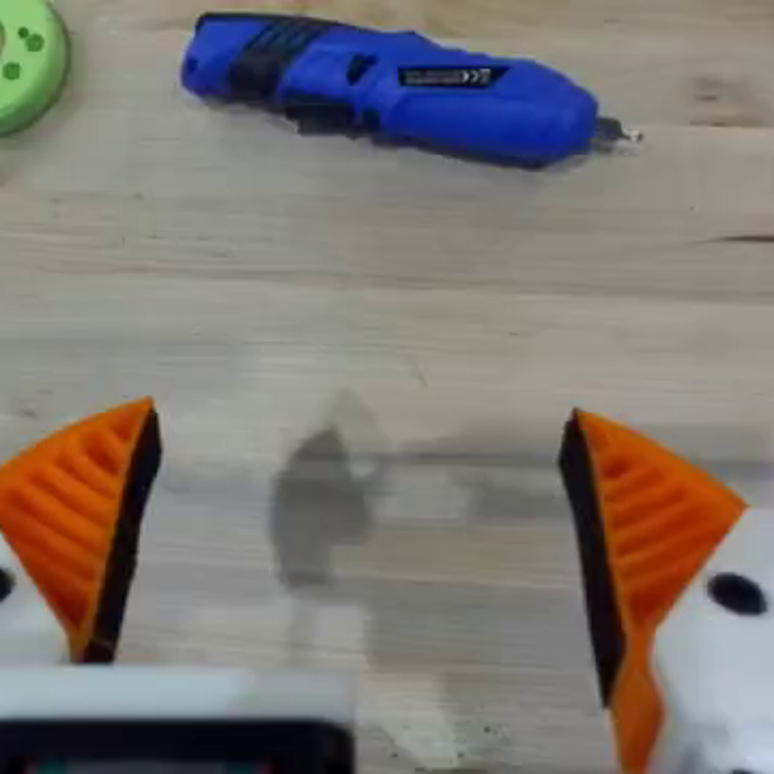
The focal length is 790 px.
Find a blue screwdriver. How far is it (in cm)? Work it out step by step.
Position in the image: (381, 87)
Edges: (185, 53), (618, 126)
Size in the image = sqrt((618 - 185)^2 + (126 - 53)^2) = 439 px
Physical size ≈ 22.1 cm
Distance = focal length * physical size / size in the image = 790 * 22.1 / 439 = 39.8 cm
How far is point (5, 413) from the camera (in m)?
0.410
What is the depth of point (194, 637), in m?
0.392
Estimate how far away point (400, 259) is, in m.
0.406
